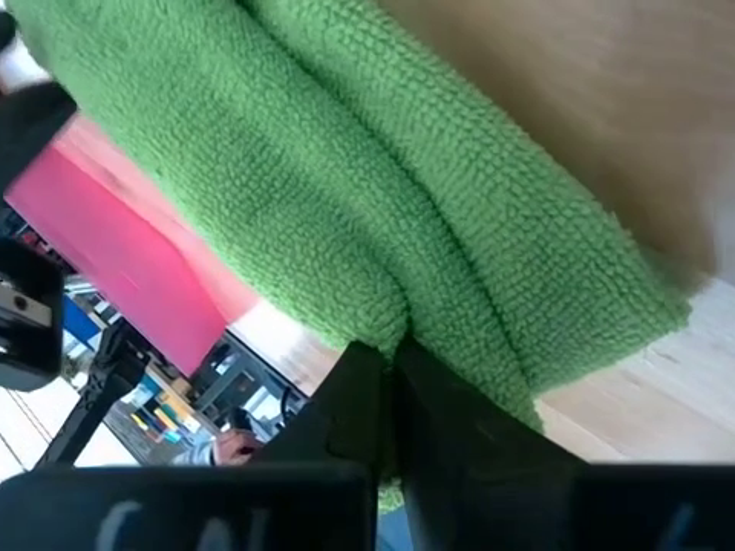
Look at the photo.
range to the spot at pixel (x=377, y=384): 7.9 centimetres
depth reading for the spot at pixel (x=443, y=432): 6.6 centimetres
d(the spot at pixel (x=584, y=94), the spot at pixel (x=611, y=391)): 9.7 centimetres
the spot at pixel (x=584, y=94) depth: 9.1 centimetres
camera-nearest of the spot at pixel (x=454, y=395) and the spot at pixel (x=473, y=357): the spot at pixel (x=454, y=395)
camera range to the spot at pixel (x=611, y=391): 15.2 centimetres
